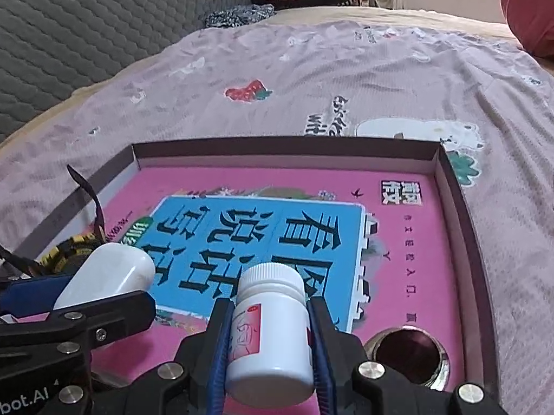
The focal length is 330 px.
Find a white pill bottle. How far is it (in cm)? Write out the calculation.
Location: (270, 333)
Edge pixels: (230, 336), (308, 336)
Apparent span = 308 - 230 = 78 px
Physical span ≈ 2.4 cm
Distance = focal length · physical span / apparent span = 330 · 2.4 / 78 = 10.2 cm
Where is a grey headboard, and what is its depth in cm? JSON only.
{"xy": [31, 21], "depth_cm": 54.2}
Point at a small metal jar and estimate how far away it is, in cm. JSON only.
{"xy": [408, 356], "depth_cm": 10.8}
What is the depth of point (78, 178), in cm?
25.2
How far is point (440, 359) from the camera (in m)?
0.10
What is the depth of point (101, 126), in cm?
44.5
